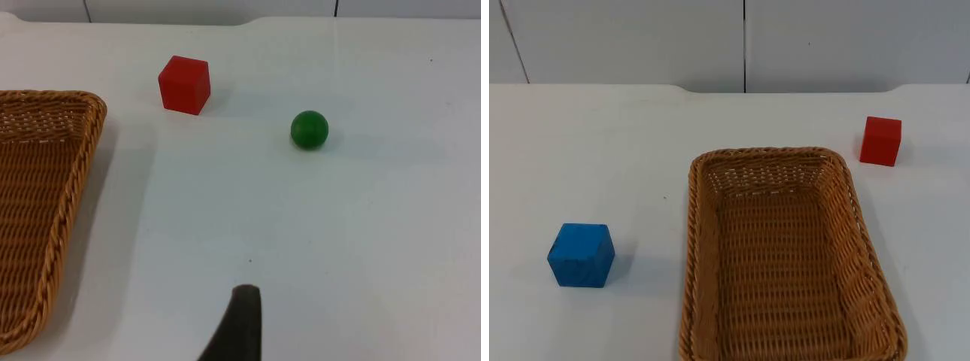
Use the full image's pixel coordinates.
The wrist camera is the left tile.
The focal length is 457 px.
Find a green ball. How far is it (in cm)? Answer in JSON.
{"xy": [308, 130], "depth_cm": 51.5}
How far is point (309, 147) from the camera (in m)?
0.533
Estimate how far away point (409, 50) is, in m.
0.661
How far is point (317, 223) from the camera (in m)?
0.467
